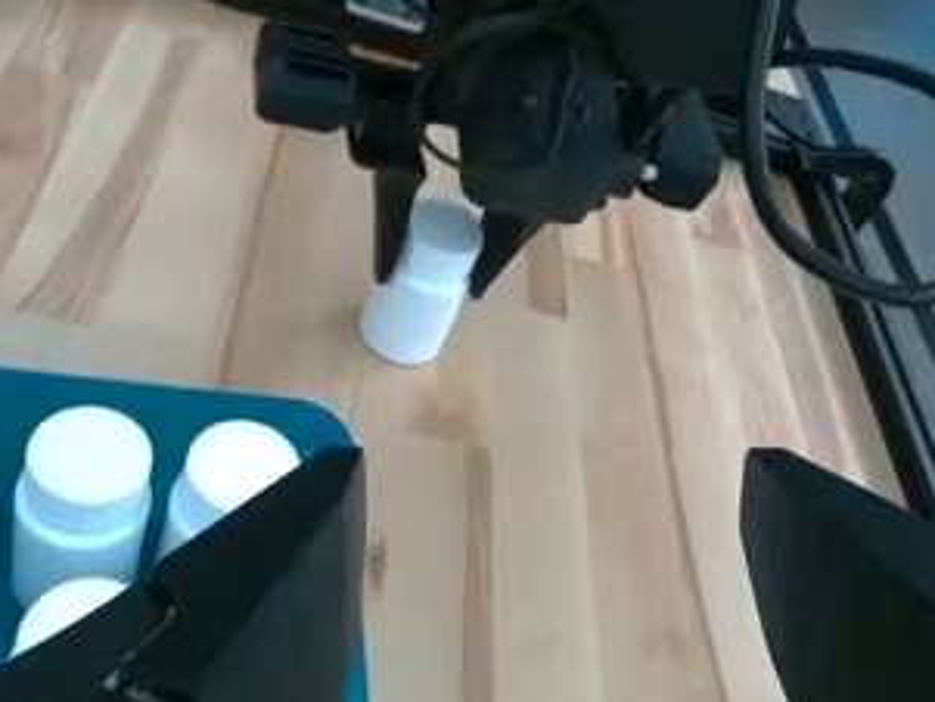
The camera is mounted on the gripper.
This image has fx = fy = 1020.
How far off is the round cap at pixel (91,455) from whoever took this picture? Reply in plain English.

It's 302 millimeters away.

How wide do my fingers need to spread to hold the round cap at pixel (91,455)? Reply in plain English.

Around 35 millimeters, I'd say.

